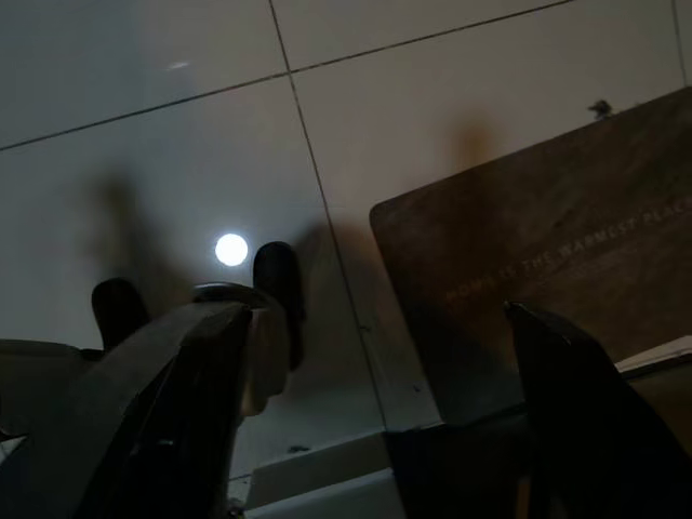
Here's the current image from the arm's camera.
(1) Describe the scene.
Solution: The view looks down at a glossy, pale tiled floor with dark grout lines. A brown mat with rounded corners and printed lettering lies on the right, and dark gripper parts and other shadowy shapes fill the lower part of the photo. A bright round spot of light shows on the tiles.
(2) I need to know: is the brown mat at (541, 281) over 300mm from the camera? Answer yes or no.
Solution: Yes.
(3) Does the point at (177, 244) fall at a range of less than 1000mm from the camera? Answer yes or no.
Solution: Yes.
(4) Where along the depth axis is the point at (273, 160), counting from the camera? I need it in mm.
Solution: 653mm.
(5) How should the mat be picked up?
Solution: Pinch an edge or corner and lift.
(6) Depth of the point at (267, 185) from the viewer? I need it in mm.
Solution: 655mm.
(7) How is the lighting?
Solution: It's very dim, apart from a bright round spot of light on the floor.
